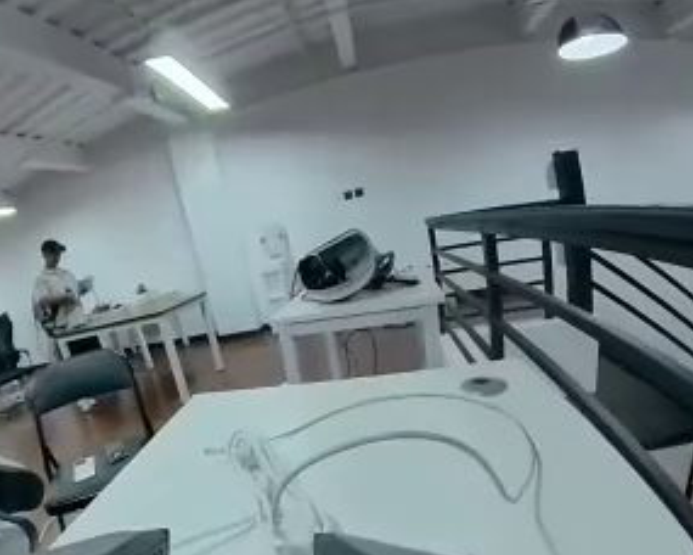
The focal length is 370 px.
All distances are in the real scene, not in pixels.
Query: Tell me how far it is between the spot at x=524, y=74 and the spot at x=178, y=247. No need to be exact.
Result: About 4.0 meters, straight-line.
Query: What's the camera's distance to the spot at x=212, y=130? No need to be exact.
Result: Maybe 3.9 meters.
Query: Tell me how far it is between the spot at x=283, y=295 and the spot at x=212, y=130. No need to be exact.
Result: I'd say 2.0 meters.
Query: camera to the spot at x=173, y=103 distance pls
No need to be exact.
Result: That's 3.3 meters.
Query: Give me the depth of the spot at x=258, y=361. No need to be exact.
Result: The camera is 3.2 meters from the spot at x=258, y=361.
